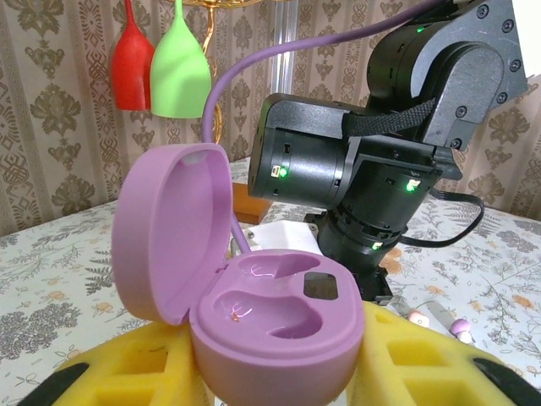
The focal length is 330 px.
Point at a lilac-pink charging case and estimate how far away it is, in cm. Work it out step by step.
Pixel: (275, 344)
Edges: (125, 180), (340, 390)
Size in the image = √((340 − 125)² + (390 − 180)²) = 301 px
Real size ≈ 5.9 cm
Distance from the camera = focal length × real size / size in the image = 330 × 5.9 / 301 = 6.5 cm
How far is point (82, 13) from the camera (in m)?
0.47
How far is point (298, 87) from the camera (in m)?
0.89
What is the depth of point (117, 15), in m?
0.51
